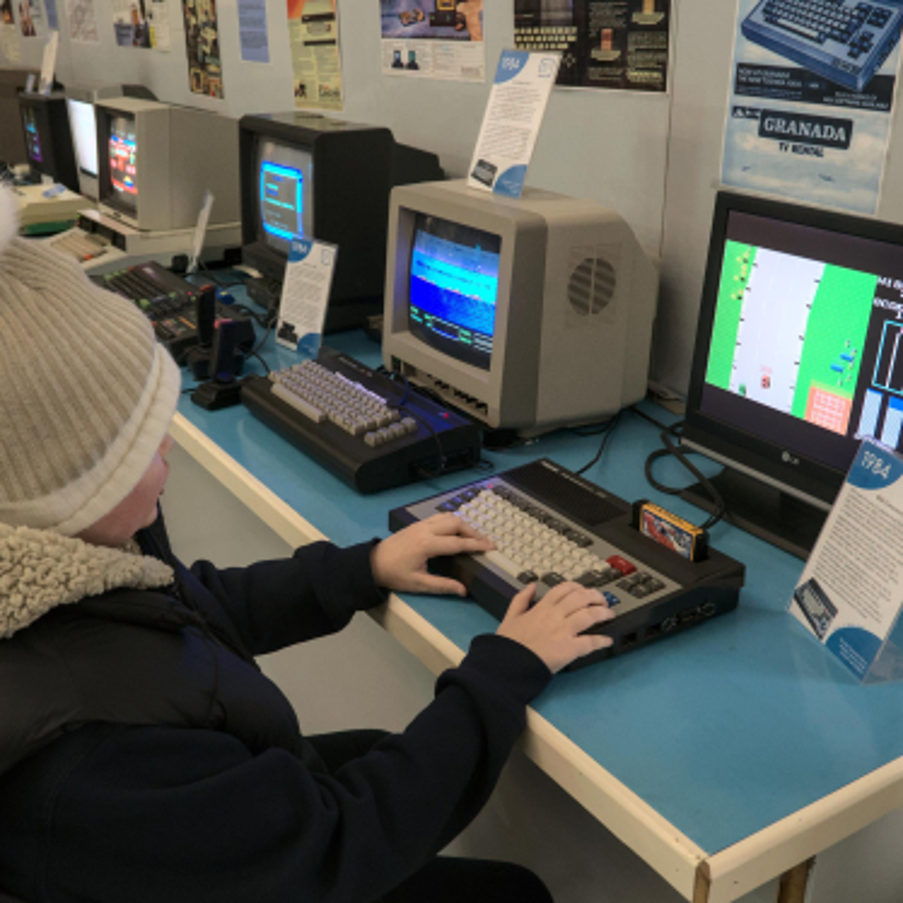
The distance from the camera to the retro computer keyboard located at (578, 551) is 1.43 m.
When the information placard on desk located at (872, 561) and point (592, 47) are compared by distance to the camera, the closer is the information placard on desk located at (872, 561).
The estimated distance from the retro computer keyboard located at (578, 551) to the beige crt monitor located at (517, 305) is 0.43 m.
